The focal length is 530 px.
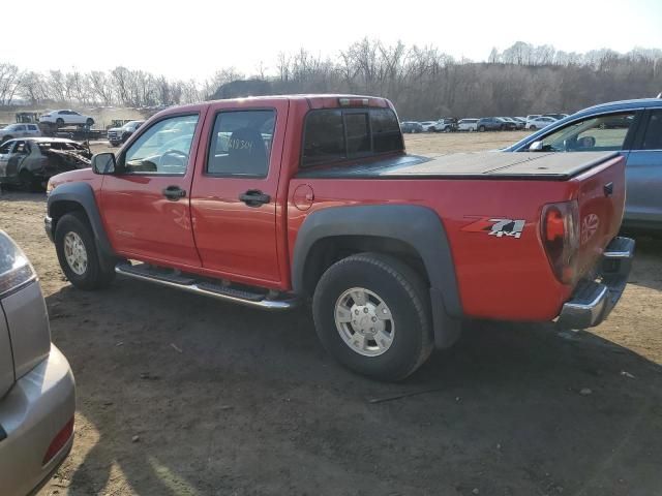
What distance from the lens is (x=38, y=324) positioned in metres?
2.27

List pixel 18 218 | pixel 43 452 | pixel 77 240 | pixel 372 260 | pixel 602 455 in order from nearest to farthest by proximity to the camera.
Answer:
pixel 43 452, pixel 602 455, pixel 372 260, pixel 77 240, pixel 18 218

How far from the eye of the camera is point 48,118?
178 ft

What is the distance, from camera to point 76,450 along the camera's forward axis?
9.95ft

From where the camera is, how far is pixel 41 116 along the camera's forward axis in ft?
186

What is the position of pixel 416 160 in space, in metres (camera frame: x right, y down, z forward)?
(0.72, -0.74, 4.47)

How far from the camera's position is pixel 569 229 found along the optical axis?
9.20 feet

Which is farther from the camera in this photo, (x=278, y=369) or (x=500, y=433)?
(x=278, y=369)

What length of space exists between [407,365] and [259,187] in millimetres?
1647

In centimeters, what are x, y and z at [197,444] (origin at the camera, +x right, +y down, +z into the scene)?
(-77, 113, 305)

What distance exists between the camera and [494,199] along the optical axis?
2859 millimetres

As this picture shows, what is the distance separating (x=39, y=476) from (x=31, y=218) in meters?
10.3

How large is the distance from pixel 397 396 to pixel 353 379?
38cm

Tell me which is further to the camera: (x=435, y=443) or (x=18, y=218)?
(x=18, y=218)

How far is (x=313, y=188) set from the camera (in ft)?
11.9

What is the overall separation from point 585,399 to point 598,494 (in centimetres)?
93

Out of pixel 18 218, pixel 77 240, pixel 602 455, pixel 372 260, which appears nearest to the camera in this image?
pixel 602 455

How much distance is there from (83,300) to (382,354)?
11.7ft

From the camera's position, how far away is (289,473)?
2.78 m

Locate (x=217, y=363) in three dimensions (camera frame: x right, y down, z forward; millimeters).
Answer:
(-869, 885, 4070)

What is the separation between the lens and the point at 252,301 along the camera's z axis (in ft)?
13.4

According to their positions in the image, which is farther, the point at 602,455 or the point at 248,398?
the point at 248,398

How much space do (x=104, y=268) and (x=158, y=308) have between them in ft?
2.66
